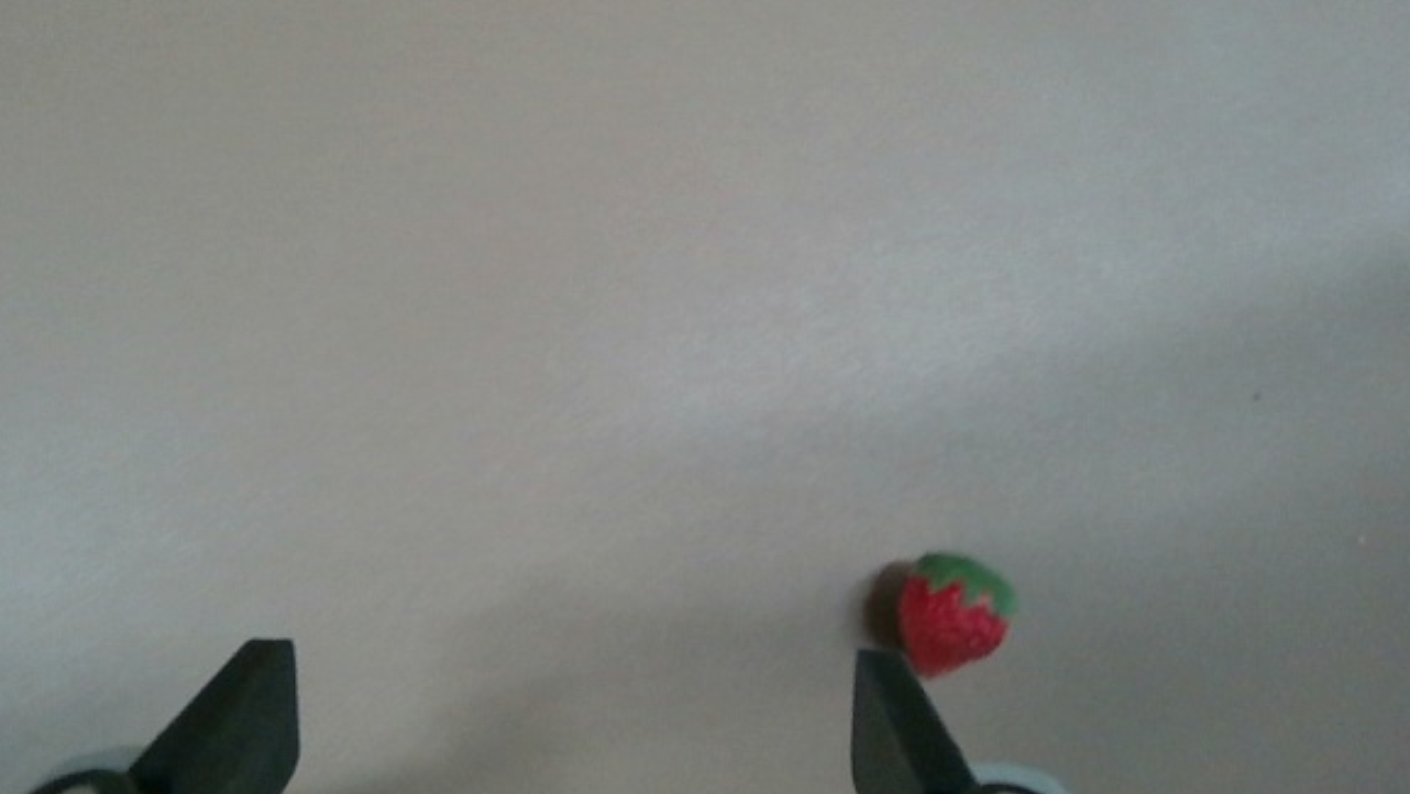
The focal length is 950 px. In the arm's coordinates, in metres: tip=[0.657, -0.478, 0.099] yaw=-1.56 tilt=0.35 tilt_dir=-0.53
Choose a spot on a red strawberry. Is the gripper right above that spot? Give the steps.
Red strawberry: at (956, 604)
Going straight down, the gripper lands at: (535, 647)
Offset right in the picture ≈ 0.111 m
Offset up in the picture ≈ 0.009 m
Picture right, in the arm's axes = (cos(yaw), sin(yaw)) = (cos(-1.56), sin(-1.56)) = (0.011, -1.000)
Picture up, in the arm's axes = (-sin(yaw), cos(yaw)) = (1.000, 0.011)
Move = offset right × picture right + offset up × picture up = 0.111 × (0.011, -1.000) + 0.009 × (1.000, 0.011) = (0.010, -0.111) m
New position = tip + move = (0.657, -0.478) + (0.010, -0.111) = (0.667, -0.589) m
Length of the move = √(0.010² + (-0.111)²) = 0.111 m
Lined up (within 0.02 m)? 0.111 ≥ 0.02, so no
